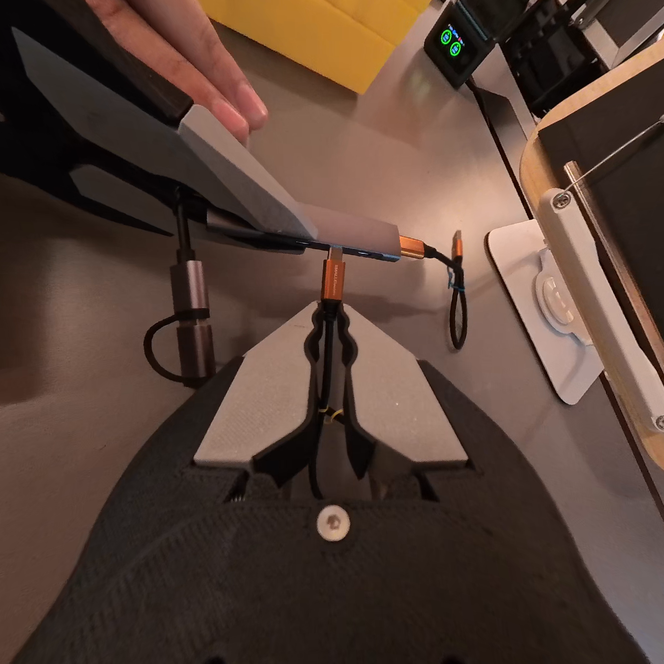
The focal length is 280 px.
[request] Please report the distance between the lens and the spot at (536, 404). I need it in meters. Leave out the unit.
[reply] 0.297
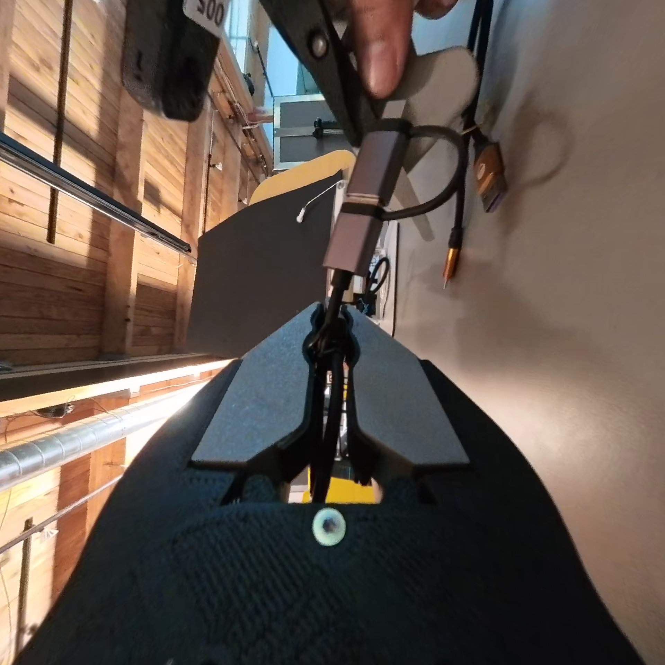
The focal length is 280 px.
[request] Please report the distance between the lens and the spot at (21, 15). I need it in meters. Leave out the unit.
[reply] 2.137
